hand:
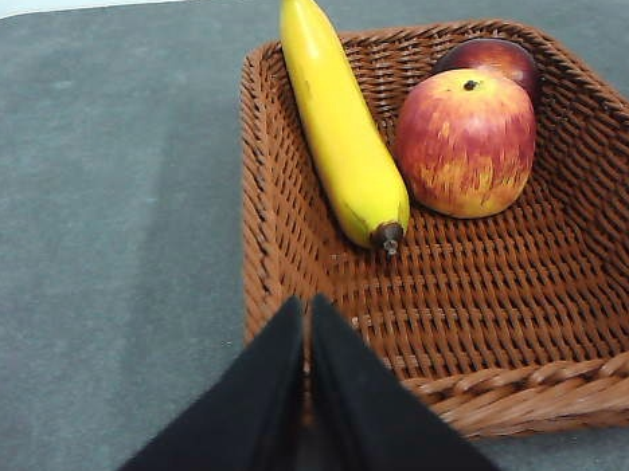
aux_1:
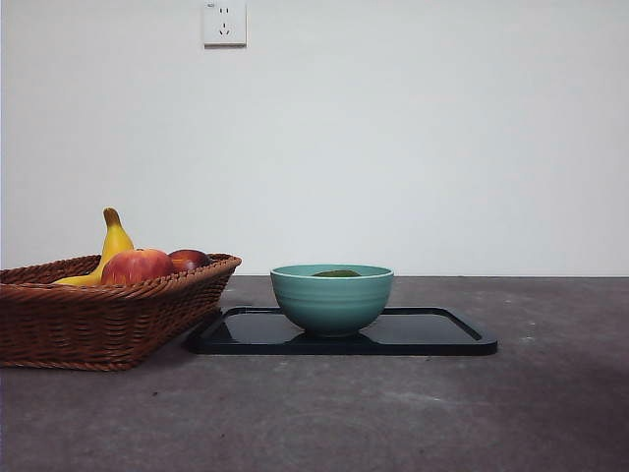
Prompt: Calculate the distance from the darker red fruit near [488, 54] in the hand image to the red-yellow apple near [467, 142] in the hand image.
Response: 82 millimetres.

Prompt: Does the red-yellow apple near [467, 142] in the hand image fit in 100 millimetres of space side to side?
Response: Yes.

